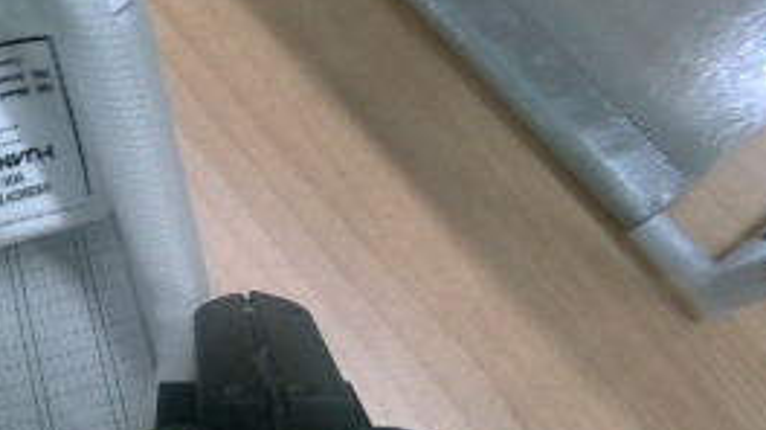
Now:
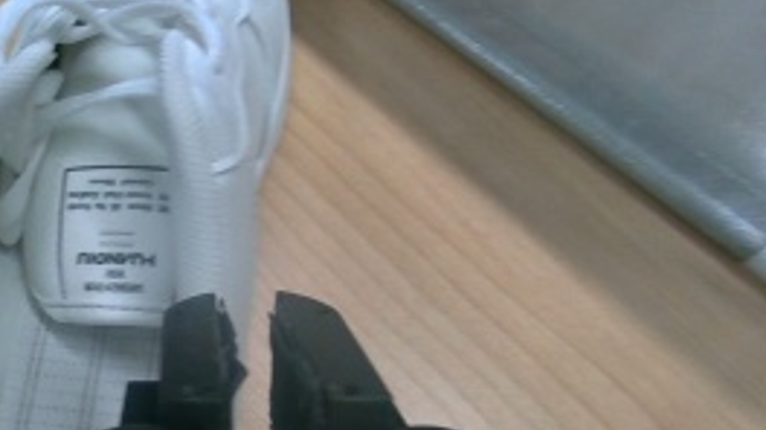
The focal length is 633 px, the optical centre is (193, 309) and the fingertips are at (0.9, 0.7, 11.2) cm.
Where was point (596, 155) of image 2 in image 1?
[494, 95]
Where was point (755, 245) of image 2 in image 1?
[642, 215]
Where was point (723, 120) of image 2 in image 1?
[637, 66]
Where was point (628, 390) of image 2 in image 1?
[488, 371]
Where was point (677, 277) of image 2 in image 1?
[559, 246]
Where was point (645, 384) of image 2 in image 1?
[506, 365]
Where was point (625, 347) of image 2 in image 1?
[492, 322]
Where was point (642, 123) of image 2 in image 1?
[549, 61]
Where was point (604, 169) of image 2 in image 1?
[502, 115]
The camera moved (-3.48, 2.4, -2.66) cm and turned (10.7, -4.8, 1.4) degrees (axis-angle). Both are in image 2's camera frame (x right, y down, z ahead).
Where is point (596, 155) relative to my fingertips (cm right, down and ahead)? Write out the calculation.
Match in image 1: (494, 95)
Lens distortion: small
Without the rotation = (494, 95) rotated by (-10.7, 4.8, -1.4) degrees = (542, 206)
Parallax in x = 542 - 596 = -54 px
Pixels from centre = 542 - 193 = 349 px
Depth = (focal length × move right - pixels from centre × move ahead) / parallax = (633 × (-3.48) - 349 × (-2.66)) / (-54) = (-2202.84 - (-928.34)) / (-54) = -1274.5 / (-54) = 23.6 cm
Right of the camera ≈ 15.2 cm
Down from the camera ≈ -5.8 cm
From the fingertips = (right, down, depth) - fingertips = (15.2, -5.8, 23.6) - (0.9, 0.7, 11.2) = (14.3, -6.5, 12.4) cm
Would the fingertips close on that exact spot? no
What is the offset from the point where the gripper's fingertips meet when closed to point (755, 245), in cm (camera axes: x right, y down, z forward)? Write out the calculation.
Match in image 1: (642, 215)
Lens distortion: small
Without the rotation = (642, 215) rotated by (-10.7, 4.8, -1.4) degrees = (719, 320)
Parallax in y = 320 - 245 = 75 px
Pixels from centre = 320 - 309 = 11 px
Depth = (focal length × move down - pixels from centre × move ahead) / parallax = (633 × 2.4 - 11 × (-2.66)) / 75 = (1519.2 - (-29.26)) / 75 = 1548.46 / 75 = 20.6 cm
Right of the camera ≈ 18.5 cm
Down from the camera ≈ -2.1 cm
From the fingertips = (right, down, depth) - fingertips = (18.5, -2.1, 20.6) - (0.9, 0.7, 11.2) = (17.6, -2.8, 9.4) cm
Would the fingertips close on that exact spot? no
